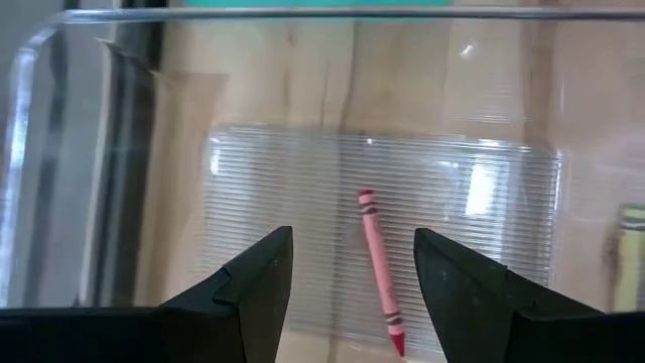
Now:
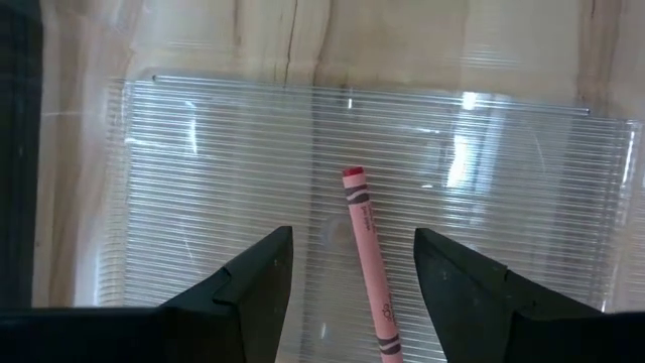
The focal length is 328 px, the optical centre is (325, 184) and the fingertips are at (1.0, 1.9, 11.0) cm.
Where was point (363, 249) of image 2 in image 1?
[372, 248]
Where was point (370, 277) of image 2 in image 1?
[379, 268]
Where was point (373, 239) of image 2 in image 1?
[379, 240]
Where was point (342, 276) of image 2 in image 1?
[359, 269]
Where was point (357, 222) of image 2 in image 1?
[368, 228]
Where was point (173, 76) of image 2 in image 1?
[241, 127]
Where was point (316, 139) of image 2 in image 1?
[342, 170]
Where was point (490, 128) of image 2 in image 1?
[464, 162]
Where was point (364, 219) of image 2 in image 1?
[373, 226]
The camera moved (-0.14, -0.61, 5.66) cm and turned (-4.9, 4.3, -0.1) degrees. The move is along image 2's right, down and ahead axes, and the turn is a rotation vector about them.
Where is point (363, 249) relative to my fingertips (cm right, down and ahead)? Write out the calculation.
Same point in image 1: (372, 248)
Lens distortion: small
With the camera's turn undone = (372, 248) rotated by (4.9, -4.3, 0.1) degrees = (347, 219)
Disparity in y = 219 − 249 = -30 px
Pixels from centre = 219 − 184 = 35 px
Depth = (focal length × move down − pixels from centre × move ahead) / disparity = (328 × (-0.61) − 35 × 5.66) / (-30) = (-200.08 − 198.1) / (-30) = -398.18 / (-30) = 13.3 cm
Right of the camera = (x − centre x) × depth / focal length = (363 − 325) × 13.3 / 328 = 1.5 cm
Down from the camera = (y − centre y) × depth / focal length = (249 − 184) × 13.3 / 328 = 2.6 cm
From the fingertips = (right, down, depth) − fingertips = (1.5, 2.6, 13.3) − (1.0, 1.9, 11.0) = (0.5, 0.7, 2.3) cm
Would closing now pinch that exact spot? no
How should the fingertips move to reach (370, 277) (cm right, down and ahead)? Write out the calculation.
Same point in image 1: (379, 268)
Lens distortion: small
With the camera's turn undone = (379, 268) rotated by (4.9, -4.3, 0.1) degrees = (353, 238)
Disparity in y = 238 − 277 = -39 px
Pixels from centre = 238 − 184 = 54 px
Depth = (focal length × move down − pixels from centre × move ahead) / disparity = (328 × (-0.61) − 54 × 5.66) / (-39) = (-200.08 − 305.64) / (-39) = -505.72 / (-39) = 13.0 cm
Right of the camera = (x − centre x) × depth / focal length = (370 − 325) × 13.0 / 328 = 1.8 cm
Down from the camera = (y − centre y) × depth / focal length = (277 − 184) × 13.0 / 328 = 3.7 cm
From the fingertips = (right, down, depth) − fingertips = (1.8, 3.7, 13.0) − (1.0, 1.9, 11.0) = (0.8, 1.8, 2.0) cm
Would closing now pinch that exact spot? no
